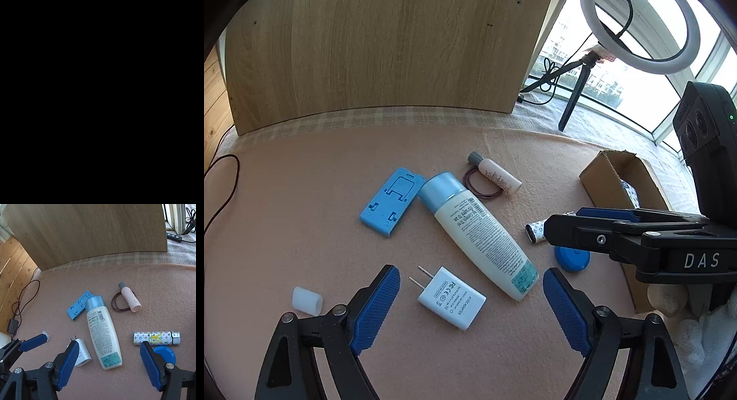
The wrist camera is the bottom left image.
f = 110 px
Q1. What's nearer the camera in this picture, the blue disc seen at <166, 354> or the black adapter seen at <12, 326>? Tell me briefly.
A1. Should be the blue disc.

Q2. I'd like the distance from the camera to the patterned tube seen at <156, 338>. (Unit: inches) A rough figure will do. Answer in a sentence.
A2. I'd say 6 inches.

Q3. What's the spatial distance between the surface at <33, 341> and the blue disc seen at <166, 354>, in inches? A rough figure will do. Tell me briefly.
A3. approx 9 inches

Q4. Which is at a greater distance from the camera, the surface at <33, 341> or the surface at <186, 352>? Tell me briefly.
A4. The surface at <33, 341>, by depth.

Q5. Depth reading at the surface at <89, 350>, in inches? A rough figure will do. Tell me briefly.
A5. Roughly 8 inches.

